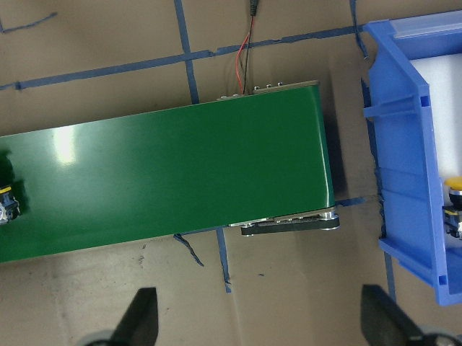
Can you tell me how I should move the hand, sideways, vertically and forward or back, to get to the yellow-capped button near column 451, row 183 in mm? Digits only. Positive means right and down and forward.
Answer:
(272, -14, 278)
